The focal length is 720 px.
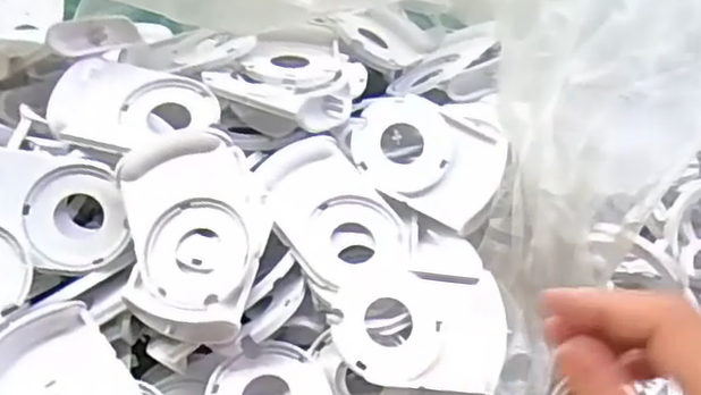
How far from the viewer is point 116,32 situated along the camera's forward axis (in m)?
0.41

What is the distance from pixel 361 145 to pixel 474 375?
0.13 metres

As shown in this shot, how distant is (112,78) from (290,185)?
116mm

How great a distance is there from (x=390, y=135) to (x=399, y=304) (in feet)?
0.32

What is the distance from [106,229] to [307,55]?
15.6 cm

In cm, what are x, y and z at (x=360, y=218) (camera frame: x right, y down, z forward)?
(0.5, 1.1, 36.8)

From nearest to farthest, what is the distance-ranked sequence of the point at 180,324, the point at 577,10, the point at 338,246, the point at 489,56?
the point at 180,324
the point at 338,246
the point at 577,10
the point at 489,56

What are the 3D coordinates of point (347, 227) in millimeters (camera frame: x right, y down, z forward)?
(-1, 15, 365)

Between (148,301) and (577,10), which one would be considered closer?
(148,301)

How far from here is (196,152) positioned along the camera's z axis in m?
0.35

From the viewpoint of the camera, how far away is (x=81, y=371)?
317 millimetres

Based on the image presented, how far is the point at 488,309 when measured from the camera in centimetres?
34.2

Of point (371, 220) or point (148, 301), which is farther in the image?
point (371, 220)

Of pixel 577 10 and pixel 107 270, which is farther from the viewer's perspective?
pixel 577 10

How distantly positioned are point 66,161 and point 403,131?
17.5cm

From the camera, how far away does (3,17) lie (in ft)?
1.95

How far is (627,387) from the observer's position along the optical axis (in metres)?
0.23

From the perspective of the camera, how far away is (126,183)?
1.155ft

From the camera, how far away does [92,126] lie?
378 millimetres

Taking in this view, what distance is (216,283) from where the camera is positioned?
332 mm

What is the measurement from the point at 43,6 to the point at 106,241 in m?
0.33

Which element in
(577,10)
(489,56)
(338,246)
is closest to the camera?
(338,246)

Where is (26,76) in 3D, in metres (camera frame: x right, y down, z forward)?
(-0.201, -0.075, 0.447)
